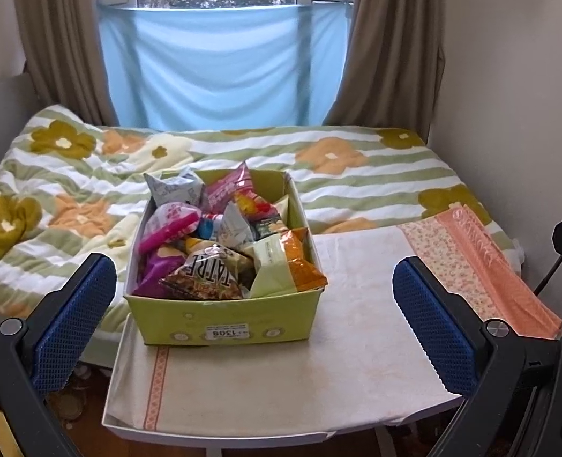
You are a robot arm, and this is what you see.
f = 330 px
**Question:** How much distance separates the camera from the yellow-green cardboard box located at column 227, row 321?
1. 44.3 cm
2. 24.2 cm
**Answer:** 1.

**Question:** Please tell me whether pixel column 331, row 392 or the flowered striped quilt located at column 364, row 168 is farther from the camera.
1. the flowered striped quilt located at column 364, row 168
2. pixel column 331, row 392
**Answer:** 1.

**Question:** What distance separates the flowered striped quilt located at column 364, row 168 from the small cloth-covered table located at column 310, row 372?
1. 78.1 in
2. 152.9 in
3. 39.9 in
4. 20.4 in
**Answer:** 3.

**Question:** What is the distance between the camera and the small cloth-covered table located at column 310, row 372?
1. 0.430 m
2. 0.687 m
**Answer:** 1.

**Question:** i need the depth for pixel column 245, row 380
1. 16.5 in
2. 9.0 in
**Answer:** 1.

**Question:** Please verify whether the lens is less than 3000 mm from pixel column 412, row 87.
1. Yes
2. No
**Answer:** 1.

